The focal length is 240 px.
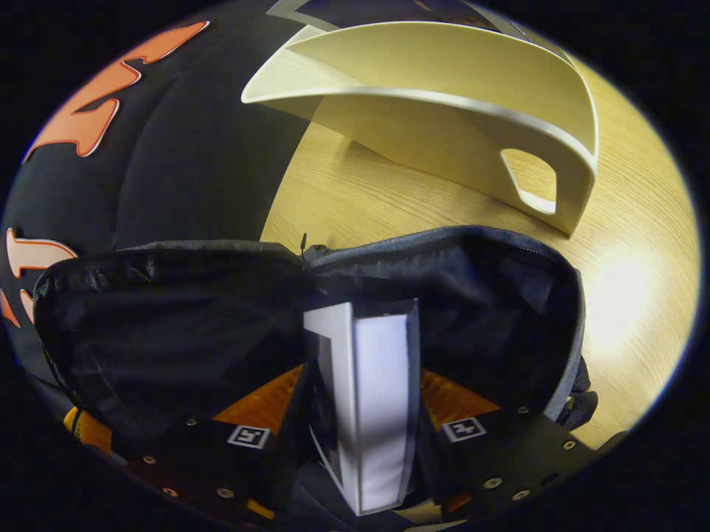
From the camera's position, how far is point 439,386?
0.288ft

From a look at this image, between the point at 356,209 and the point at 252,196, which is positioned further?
the point at 252,196

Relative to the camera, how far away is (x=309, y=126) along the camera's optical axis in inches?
16.26

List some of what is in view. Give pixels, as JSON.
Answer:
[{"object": "bookshelf", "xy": [445, 96]}, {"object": "schoolbag", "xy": [165, 318]}]

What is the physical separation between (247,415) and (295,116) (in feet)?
1.77

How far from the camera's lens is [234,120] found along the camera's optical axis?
31.8cm

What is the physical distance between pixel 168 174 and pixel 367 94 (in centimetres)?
39.8

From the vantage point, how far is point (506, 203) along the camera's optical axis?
6.27 inches

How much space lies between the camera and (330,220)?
1.033 feet

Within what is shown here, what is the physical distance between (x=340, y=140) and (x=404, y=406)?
0.38 metres

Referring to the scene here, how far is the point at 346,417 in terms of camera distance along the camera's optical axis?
0.230 ft

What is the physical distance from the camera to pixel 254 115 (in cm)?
33.9

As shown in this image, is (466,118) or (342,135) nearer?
(466,118)

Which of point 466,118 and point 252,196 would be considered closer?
point 466,118

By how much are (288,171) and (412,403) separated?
484 millimetres

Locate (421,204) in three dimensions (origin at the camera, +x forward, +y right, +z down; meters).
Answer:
(0.218, 0.065, -0.068)

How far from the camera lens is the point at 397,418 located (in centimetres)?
7.1

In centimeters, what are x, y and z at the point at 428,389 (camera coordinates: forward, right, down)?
(8.6, 3.2, 6.0)
